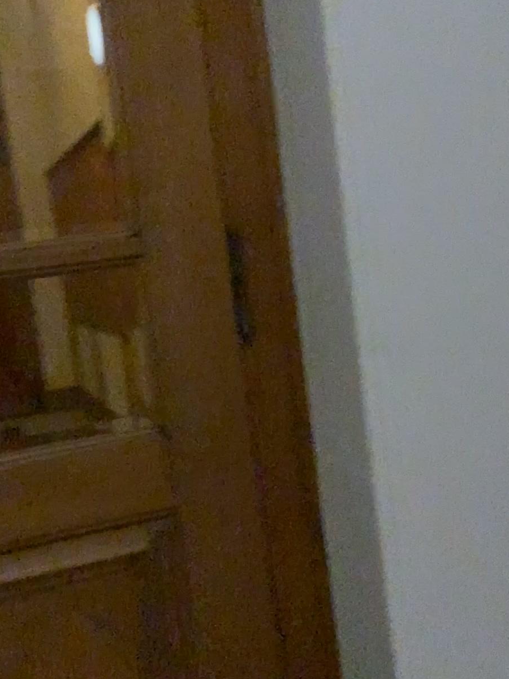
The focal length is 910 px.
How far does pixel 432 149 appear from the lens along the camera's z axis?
1.59 meters

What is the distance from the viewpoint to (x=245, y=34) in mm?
1702

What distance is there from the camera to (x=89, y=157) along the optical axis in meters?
1.65

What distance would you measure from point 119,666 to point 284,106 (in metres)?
1.08

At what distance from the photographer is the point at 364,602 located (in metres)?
1.67

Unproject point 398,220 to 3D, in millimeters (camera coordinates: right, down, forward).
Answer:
(249, -205, 1577)

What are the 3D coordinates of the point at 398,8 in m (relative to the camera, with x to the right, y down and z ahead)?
(0.25, -0.57, 1.56)

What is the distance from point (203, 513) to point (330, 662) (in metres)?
0.39

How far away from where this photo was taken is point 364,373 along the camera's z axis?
1573mm

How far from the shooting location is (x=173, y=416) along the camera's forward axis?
1.72 metres

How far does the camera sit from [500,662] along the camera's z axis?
172 cm

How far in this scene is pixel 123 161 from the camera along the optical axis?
1650 mm

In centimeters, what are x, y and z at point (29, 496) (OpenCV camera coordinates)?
(-40, 28, 163)

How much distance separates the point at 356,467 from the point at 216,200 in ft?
1.85

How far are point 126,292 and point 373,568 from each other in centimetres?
66

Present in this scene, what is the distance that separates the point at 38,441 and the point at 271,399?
0.46 m

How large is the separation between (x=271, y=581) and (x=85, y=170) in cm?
88

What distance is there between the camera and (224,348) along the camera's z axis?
1.75m
